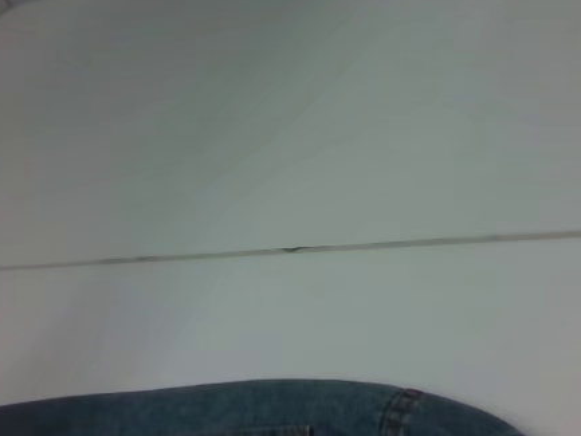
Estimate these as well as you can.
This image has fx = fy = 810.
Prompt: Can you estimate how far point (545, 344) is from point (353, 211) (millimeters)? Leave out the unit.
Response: 160

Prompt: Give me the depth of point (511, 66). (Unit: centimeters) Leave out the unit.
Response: 54.9

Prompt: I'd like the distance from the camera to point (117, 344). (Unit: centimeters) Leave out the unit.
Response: 46.9

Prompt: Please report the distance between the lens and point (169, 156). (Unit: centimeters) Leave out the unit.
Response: 63.4

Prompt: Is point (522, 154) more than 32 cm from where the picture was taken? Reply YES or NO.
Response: YES

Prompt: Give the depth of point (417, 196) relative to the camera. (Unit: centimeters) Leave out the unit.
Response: 47.3

